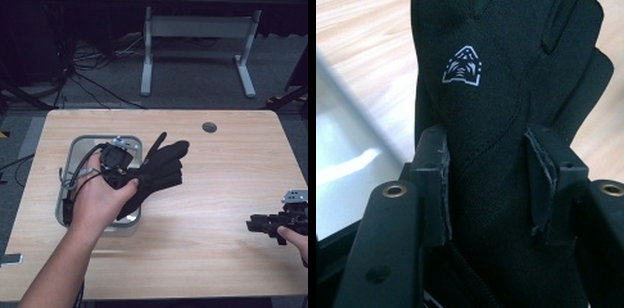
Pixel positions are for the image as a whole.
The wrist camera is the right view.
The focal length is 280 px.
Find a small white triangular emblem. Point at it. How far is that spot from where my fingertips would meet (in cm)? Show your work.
Where the fingertips would meet: pixel (480, 142), depth ≈ 10.8 cm
Small white triangular emblem: pixel (464, 66), depth ≈ 9.2 cm
Ahead = object depth - fingertip depth = 9.2 - 10.8 = -1.6 cm
Right of the fingertips ≈ -0.6 cm
Down from the fingertips ≈ -2.5 cm
Distance = sqrt(ahead^2 + right^2 + down^2) = sqrt((-1.6)^2 + (-0.6)^2 + (-2.5)^2) = 3.0 cm
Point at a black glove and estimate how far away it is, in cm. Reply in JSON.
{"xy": [503, 96], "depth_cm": 9.2}
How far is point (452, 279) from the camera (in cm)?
8.3
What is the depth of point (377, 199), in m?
0.07
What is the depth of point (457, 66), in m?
0.09
